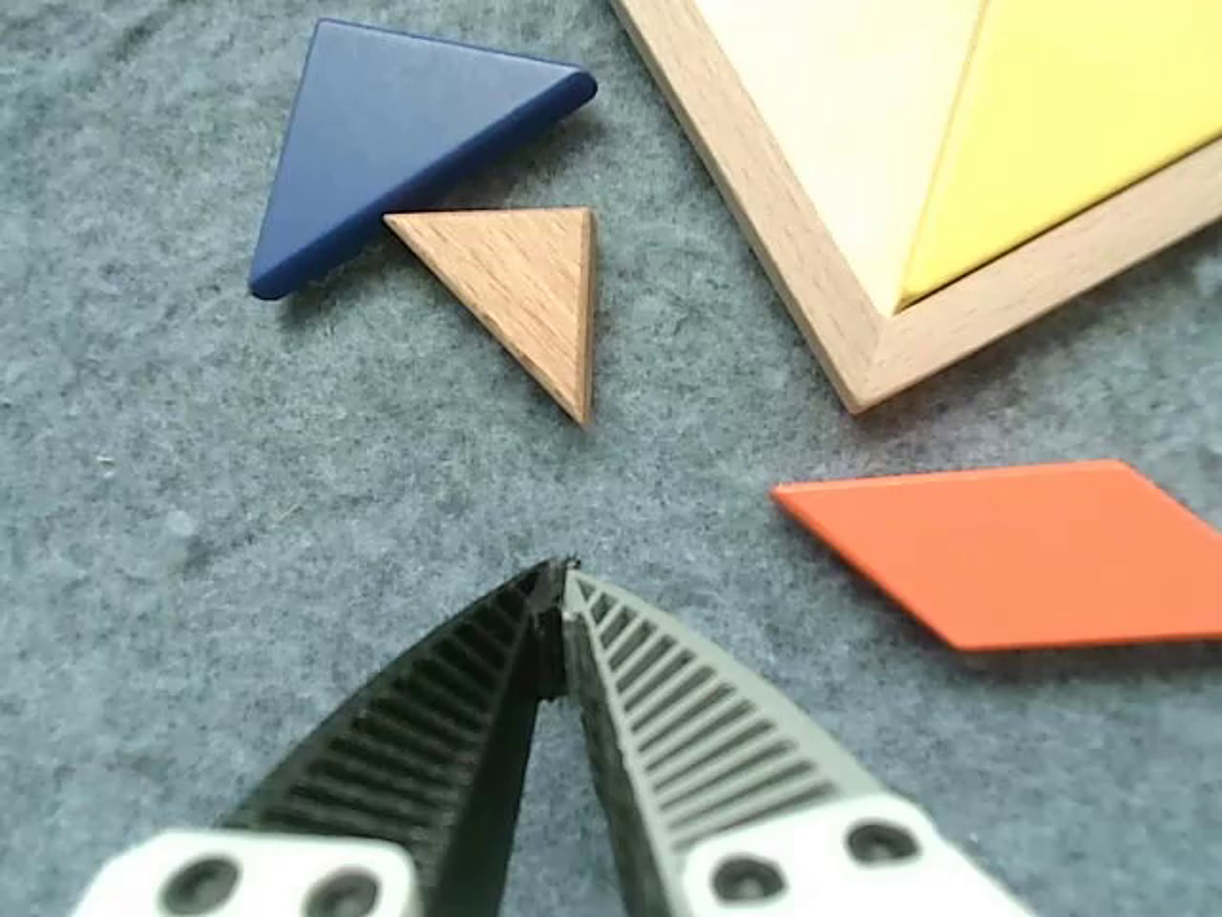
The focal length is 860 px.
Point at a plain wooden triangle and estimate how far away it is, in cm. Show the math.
Position in the image: (520, 289)
Opposite edges: (482, 323), (594, 216)
Apparent size = √((594 - 482)² + (323 - 216)²) = 155 px
Real size ≈ 2.4 cm
Depth = focal length · real size / apparent size = 860 · 2.4 / 155 = 13.3 cm
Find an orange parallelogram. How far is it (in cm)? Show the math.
Position in the image: (1020, 553)
Opposite edges: (994, 469), (1003, 649)
Apparent size = √((1003 - 994)² + (649 - 469)²) = 180 px
Real size ≈ 2.5 cm
Depth = focal length · real size / apparent size = 860 · 2.5 / 180 = 11.9 cm
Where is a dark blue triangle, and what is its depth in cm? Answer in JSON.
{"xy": [400, 132], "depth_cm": 13.8}
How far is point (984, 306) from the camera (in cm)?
12.4
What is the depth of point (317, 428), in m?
0.15
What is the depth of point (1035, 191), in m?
0.12
